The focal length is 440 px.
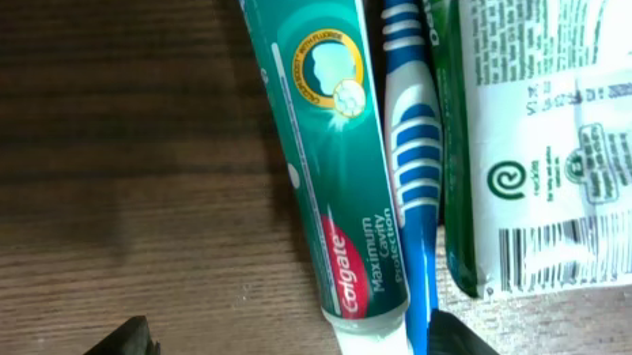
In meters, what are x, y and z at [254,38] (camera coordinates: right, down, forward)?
(-0.013, -0.029, 0.091)

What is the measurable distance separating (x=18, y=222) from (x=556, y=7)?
0.128 meters

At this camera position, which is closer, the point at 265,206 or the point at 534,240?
the point at 534,240

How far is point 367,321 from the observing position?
0.103 m

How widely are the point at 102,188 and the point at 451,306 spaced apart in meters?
0.101

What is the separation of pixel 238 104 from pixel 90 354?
0.063 m

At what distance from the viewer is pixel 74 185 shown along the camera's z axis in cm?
10.6

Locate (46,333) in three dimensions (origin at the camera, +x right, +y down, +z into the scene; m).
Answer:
(-0.075, 0.044, 0.115)

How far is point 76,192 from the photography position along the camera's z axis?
10.7 centimetres

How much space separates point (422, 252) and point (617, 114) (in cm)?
4.8

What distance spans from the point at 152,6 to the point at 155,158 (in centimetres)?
3.6

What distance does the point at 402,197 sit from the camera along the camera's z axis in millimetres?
105

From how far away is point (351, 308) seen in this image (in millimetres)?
101

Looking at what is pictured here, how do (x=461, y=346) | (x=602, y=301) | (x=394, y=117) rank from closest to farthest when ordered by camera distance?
1. (x=461, y=346)
2. (x=394, y=117)
3. (x=602, y=301)

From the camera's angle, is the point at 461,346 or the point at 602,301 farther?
the point at 602,301

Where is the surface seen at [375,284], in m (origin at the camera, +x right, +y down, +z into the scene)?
(0.013, 0.024, 0.100)

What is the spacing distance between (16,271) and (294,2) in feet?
0.324

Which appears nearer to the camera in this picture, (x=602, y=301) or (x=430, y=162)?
(x=430, y=162)

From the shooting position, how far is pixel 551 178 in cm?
8.7

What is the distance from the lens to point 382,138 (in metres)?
0.104

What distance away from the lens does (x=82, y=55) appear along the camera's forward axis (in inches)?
3.90

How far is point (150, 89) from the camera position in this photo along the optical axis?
4.06 inches

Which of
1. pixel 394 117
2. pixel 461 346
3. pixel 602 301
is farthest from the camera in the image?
pixel 602 301
